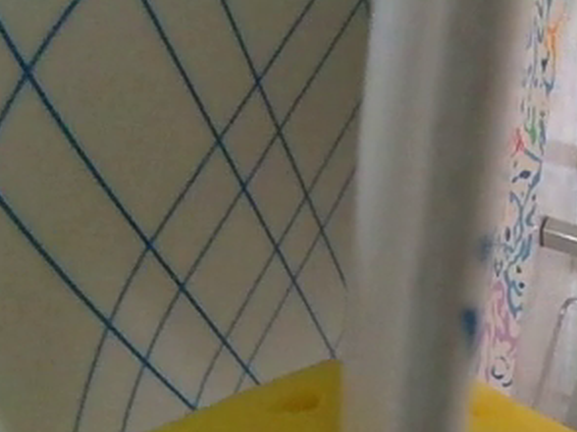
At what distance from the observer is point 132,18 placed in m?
0.094

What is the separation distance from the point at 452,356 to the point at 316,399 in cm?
3.2

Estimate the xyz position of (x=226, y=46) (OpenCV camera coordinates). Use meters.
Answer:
(-0.009, -0.025, 0.113)

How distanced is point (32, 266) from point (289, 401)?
0.109ft

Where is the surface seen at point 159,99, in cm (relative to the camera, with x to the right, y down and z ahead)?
(-1.7, -1.6, 10.3)

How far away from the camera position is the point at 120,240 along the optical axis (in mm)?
103

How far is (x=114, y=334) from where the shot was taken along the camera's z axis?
0.106 metres

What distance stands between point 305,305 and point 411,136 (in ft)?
0.355

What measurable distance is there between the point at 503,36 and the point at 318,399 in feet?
0.152

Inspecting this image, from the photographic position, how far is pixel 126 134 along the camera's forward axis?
0.099 meters

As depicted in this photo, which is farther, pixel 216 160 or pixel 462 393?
pixel 216 160

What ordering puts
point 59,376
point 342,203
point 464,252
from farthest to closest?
point 342,203 → point 59,376 → point 464,252

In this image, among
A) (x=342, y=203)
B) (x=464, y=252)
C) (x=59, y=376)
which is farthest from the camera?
(x=342, y=203)

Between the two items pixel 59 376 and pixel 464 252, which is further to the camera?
pixel 59 376

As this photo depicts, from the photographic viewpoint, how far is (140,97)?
0.326ft

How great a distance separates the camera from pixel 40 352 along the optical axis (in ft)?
0.312

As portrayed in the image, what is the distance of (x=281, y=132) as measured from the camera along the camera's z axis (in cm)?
13.3

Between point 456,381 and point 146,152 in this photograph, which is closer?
point 456,381

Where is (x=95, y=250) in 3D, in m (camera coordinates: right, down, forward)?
(-0.024, 0.004, 0.099)

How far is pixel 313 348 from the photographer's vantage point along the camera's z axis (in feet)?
0.549

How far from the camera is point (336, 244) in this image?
164 mm
